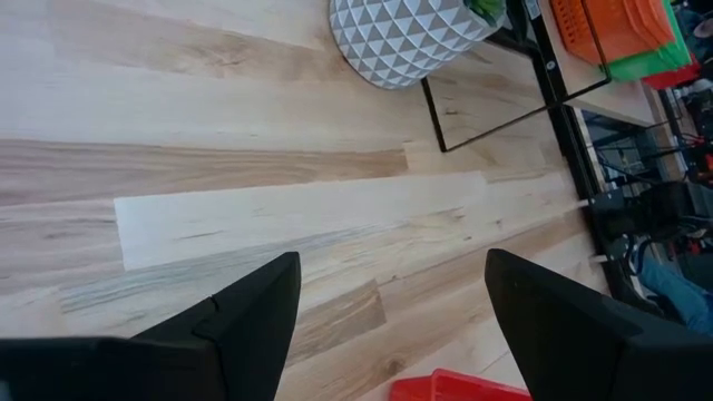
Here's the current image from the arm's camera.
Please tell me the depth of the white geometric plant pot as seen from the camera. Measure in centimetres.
33.1
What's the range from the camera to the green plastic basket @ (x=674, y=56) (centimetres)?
41.0
